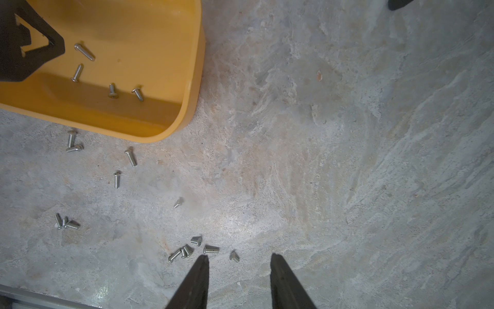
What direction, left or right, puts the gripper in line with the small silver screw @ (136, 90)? left
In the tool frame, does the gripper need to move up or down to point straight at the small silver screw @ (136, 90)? up
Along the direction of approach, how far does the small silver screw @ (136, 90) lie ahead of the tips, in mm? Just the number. 189
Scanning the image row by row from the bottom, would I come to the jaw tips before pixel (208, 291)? no
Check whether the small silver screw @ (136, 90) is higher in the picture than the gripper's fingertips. yes
